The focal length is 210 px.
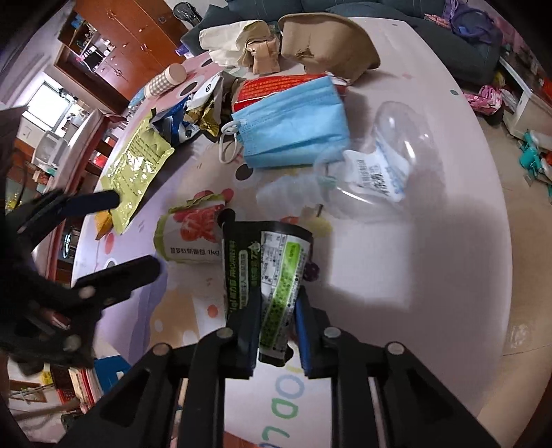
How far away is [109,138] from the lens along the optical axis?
151.1 centimetres

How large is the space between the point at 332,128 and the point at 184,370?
15.9 cm

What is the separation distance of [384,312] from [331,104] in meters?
0.14

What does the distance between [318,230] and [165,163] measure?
0.710ft

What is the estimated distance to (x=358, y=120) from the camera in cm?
15.8

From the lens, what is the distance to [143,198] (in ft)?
0.76

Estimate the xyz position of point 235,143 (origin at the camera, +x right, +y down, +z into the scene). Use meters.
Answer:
(-0.043, -0.096, 0.199)

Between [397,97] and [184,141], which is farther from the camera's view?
[184,141]

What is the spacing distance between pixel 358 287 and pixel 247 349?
82 millimetres

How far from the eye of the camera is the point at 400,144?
0.270 feet

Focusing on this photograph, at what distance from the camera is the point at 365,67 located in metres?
0.15

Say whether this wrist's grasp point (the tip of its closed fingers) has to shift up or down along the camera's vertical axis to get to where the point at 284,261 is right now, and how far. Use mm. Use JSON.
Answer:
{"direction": "up", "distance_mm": 24}

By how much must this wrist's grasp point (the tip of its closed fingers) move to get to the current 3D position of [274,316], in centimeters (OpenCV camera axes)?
(-0.3, 0.6, -2.2)

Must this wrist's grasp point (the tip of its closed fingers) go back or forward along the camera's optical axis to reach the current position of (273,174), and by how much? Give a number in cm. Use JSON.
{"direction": "forward", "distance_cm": 4.0}

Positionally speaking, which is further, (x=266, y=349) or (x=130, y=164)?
(x=130, y=164)

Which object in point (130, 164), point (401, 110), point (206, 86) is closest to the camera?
point (401, 110)

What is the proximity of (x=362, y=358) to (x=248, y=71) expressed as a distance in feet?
1.18

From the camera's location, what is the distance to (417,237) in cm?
11.8

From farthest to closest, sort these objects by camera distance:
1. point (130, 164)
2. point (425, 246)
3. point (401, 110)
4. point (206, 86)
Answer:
1. point (130, 164)
2. point (206, 86)
3. point (425, 246)
4. point (401, 110)

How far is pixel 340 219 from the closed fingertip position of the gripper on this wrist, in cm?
6.6

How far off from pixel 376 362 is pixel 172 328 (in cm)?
16.9

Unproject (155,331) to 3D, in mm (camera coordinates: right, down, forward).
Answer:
(-120, 93, 168)

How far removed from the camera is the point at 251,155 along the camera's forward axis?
0.16 m

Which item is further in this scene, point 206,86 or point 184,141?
point 184,141

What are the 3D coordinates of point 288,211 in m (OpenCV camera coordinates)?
(0.008, -0.018, 0.144)

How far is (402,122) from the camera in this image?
8.4 centimetres

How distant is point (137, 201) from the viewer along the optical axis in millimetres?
219
